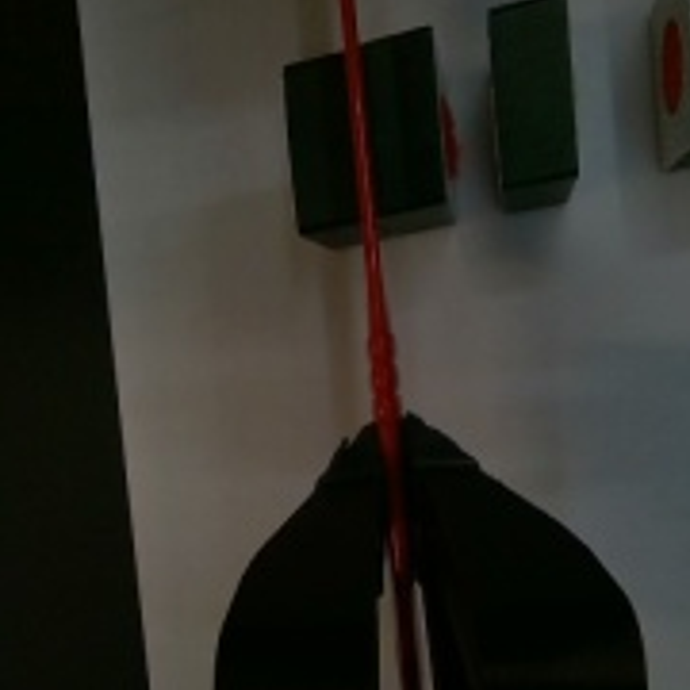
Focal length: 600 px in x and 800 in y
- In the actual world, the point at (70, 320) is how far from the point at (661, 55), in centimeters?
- Best guess: 22.1 cm.
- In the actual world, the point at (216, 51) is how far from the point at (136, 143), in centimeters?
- Best guess: 4.1 cm.
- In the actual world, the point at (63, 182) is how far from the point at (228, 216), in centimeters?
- Best guess: 7.2 cm.
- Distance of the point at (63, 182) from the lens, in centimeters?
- Looks like 24.4 cm.
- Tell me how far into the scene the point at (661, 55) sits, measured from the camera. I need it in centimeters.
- It's roughly 17.5 cm from the lens.
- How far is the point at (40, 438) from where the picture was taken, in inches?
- I'd estimate 9.8 in.
